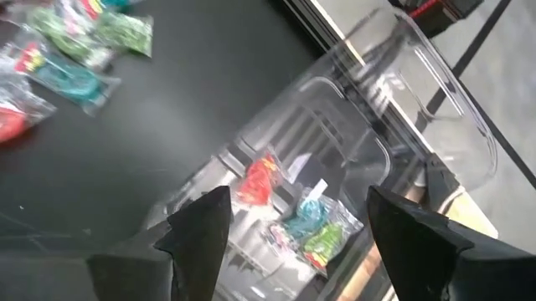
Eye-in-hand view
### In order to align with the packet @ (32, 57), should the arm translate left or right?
Hmm, left.

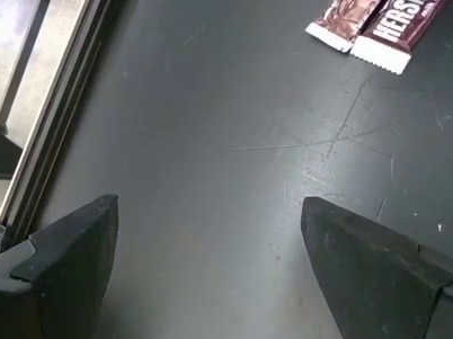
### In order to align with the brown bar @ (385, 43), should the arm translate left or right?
Hmm, right.

